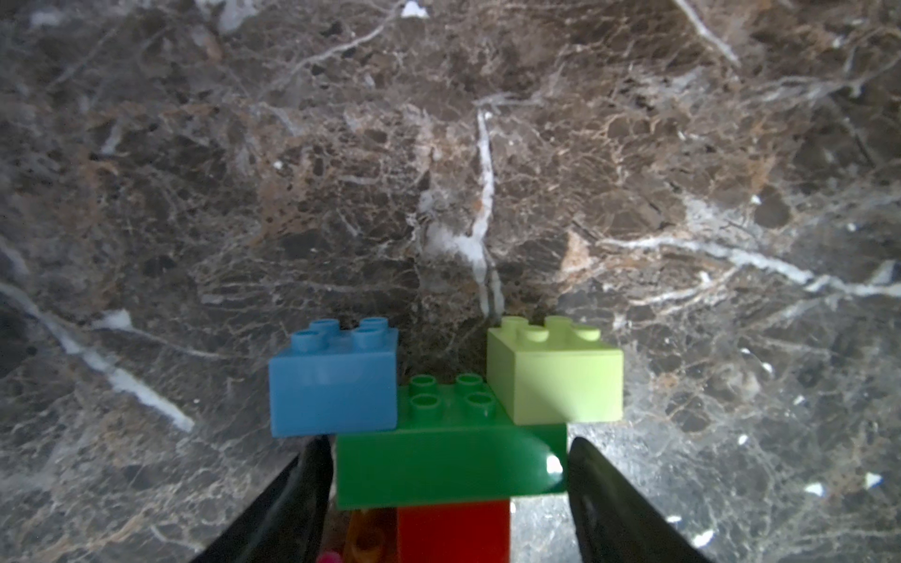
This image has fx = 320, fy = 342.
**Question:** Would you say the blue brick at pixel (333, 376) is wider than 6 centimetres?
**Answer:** no

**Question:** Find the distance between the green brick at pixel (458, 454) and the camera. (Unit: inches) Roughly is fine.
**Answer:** 3 inches

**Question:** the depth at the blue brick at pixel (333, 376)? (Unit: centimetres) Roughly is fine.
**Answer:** 8 centimetres

